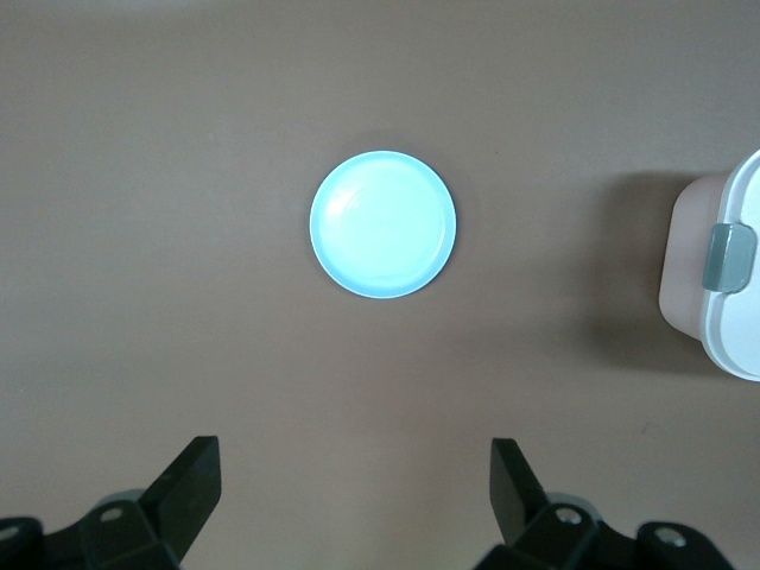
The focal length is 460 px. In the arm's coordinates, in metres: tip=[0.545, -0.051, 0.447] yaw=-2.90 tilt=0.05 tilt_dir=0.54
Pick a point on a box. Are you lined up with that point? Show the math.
Box: pixel (727, 265)
Where the gripper would land: (393, 301)
Error right in the image ~ 0.323 m
Error up in the image ~ 0.050 m
Image right, in the arm's axes = (cos(yaw), sin(yaw)) = (cos(-2.90), sin(-2.90)) = (-0.971, -0.239)
Image up, in the arm's axes = (-sin(yaw), cos(yaw)) = (0.239, -0.971)
Move = error right * image right + error up * image up = 0.323 * (-0.971, -0.239) + 0.050 * (0.239, -0.971) = (-0.302, -0.126) m
Target = tip + move = (0.545, -0.051) + (-0.302, -0.126) = (0.243, -0.177) m
Length of the move = sqrt((-0.302)**2 + (-0.126)**2) = 0.327 m
Lined up (within 0.02 m)? 0.327 >= 0.02, so no
